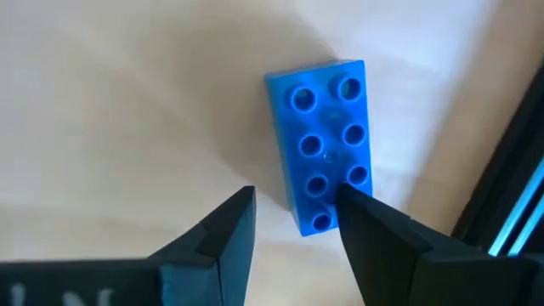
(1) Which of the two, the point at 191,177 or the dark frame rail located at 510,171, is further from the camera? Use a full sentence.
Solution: Of the point at 191,177 and the dark frame rail located at 510,171, the one with the larger depth is the dark frame rail located at 510,171.
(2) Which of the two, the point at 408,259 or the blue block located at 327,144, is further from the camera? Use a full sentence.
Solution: Of the point at 408,259 and the blue block located at 327,144, the one with the larger depth is the blue block located at 327,144.
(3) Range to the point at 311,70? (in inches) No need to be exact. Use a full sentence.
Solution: The camera is separated from the point at 311,70 by 4 inches.
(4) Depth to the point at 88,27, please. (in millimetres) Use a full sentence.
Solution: Looking through the camera, the point at 88,27 is about 91 millimetres away.
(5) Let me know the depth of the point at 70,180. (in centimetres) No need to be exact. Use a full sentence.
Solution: The distance from the camera to the point at 70,180 is 11 centimetres.
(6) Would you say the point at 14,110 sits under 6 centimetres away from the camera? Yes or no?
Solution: no
